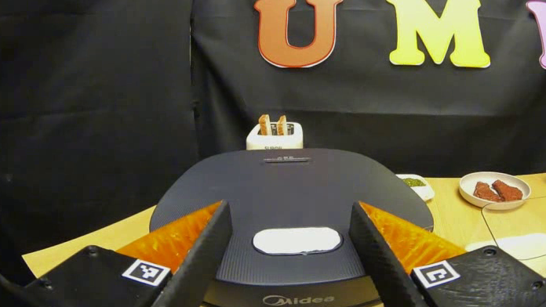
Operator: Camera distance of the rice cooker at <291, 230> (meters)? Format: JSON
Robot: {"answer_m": 0.154}
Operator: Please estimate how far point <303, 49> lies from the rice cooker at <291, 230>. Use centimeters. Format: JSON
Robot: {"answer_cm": 71.9}
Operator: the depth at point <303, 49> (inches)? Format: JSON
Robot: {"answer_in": 28.6}
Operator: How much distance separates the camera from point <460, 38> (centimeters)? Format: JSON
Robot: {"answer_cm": 52.7}
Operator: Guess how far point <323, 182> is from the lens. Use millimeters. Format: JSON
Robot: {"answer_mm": 212}
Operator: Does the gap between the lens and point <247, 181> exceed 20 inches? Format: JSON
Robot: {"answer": false}
